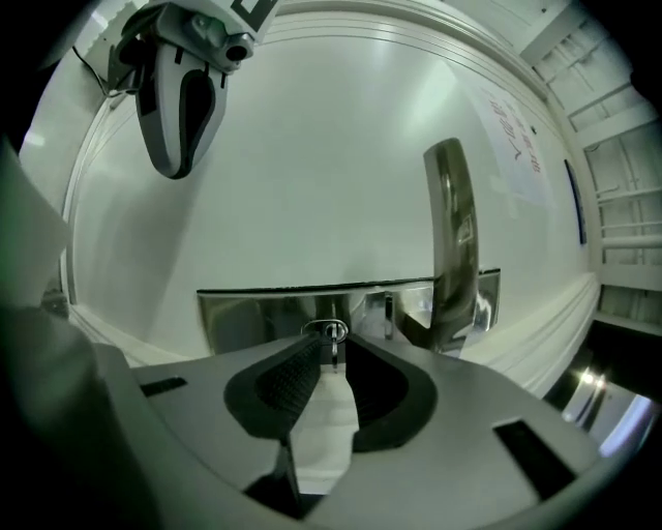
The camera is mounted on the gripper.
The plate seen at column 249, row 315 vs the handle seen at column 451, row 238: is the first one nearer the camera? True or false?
False.

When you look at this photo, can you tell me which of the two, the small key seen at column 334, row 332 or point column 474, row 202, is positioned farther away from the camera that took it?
small key seen at column 334, row 332

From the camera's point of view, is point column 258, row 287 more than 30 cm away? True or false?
False.

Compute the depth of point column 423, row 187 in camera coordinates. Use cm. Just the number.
13.3

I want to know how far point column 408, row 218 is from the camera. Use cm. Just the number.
13.4

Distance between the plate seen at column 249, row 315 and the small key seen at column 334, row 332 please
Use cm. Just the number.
7.7

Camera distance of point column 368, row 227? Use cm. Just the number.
13.4

